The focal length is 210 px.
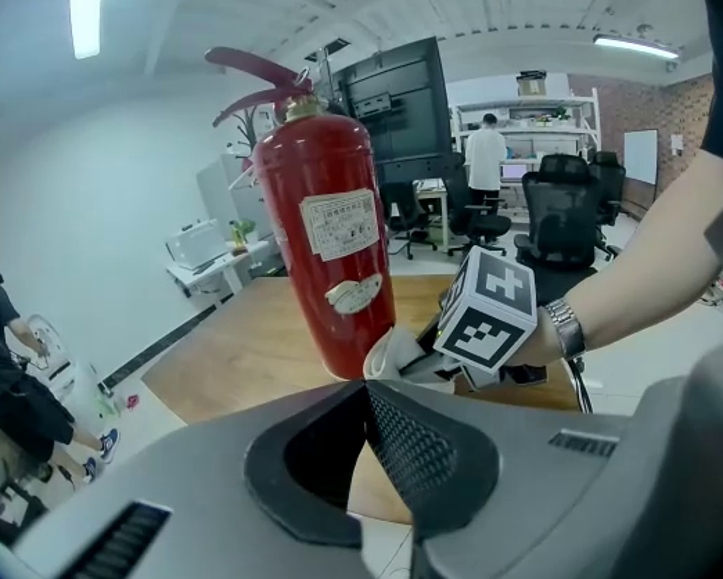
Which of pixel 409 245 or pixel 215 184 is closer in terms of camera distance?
pixel 215 184

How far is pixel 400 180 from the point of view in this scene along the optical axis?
3.189ft

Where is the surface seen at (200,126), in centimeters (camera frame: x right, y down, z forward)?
(-173.7, -168.8, 150.4)

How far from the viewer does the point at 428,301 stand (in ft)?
1.76

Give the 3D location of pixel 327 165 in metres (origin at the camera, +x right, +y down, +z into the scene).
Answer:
(-0.029, -0.105, 0.159)

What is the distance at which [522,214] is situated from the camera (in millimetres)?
2705

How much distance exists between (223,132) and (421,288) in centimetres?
271.4

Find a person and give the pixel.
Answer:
(488,151)

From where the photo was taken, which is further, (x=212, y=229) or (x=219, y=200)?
(x=219, y=200)

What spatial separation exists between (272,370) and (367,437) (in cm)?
40.0

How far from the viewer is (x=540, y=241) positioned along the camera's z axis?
109.5 centimetres

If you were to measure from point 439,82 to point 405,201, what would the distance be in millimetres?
1562

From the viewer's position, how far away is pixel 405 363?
0.902ft

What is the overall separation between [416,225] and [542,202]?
60.95 inches

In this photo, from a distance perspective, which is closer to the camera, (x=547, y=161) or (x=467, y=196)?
(x=547, y=161)

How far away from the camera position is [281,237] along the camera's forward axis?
201mm

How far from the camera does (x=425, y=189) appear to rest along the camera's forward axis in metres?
2.30

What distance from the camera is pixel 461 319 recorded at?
0.15m
